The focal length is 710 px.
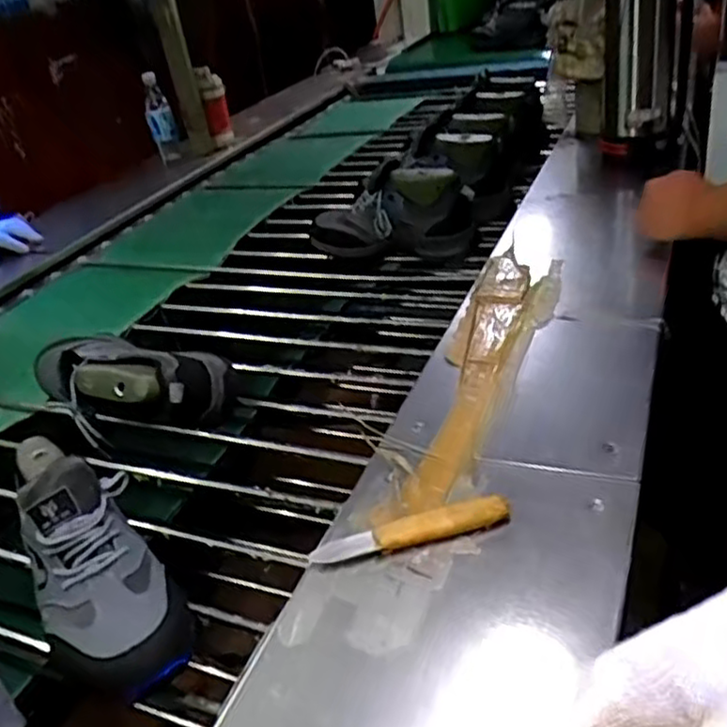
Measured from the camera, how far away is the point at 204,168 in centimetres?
179.1

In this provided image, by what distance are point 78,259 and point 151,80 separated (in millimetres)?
560

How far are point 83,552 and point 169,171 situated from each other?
4.765 ft

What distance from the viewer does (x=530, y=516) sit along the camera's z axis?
57.4 cm

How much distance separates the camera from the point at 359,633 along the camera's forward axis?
1.682 feet

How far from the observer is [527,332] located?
81.7cm

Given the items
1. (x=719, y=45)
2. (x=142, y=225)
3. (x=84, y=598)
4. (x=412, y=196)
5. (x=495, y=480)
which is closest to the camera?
(x=84, y=598)

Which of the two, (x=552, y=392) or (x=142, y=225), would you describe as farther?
(x=142, y=225)

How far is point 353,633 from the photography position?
1.685ft

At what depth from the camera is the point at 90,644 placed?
0.51m

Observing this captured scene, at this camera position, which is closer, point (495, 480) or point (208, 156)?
point (495, 480)

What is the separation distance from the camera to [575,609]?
0.50 meters

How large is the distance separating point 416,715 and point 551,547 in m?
0.17

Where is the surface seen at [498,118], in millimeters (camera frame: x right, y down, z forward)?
(237, -431, 1244)

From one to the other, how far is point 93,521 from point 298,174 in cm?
123.9

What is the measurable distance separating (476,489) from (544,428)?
0.319 feet

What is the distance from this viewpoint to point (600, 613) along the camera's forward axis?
499 mm

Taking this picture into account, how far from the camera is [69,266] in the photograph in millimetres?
1337

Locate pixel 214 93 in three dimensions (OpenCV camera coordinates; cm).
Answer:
(-35.6, -64.7, 169.1)

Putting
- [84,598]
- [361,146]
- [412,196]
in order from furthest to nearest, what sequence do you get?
[361,146]
[412,196]
[84,598]

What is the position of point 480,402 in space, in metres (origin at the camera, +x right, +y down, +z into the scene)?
(0.118, 0.039, 0.713)

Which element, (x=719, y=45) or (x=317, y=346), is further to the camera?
(x=719, y=45)

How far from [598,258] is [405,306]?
0.29 meters
